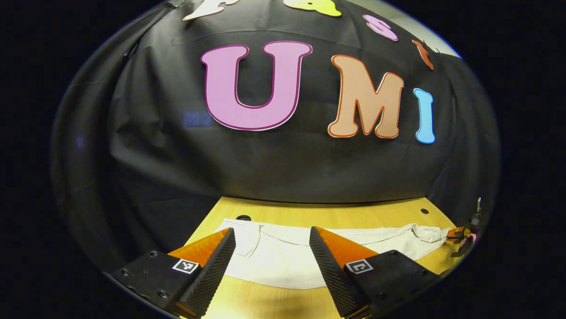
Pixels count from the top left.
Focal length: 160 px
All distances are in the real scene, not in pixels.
**Question:** Give me the direct distance from point column 295, row 258 to point column 326, row 168.
**Answer:** about 326 mm

**Question:** Please determine whether point column 242, row 143 is closer to the camera than point column 283, row 191. Write 1 for yes and 0 for no.
**Answer:** 1

**Question:** Where in the image can you see the black cloth wall?
**Answer:** column 273, row 161

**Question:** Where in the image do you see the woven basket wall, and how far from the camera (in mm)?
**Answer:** no woven basket wall in view

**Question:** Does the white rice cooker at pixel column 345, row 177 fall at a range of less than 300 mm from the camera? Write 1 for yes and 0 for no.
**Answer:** not visible

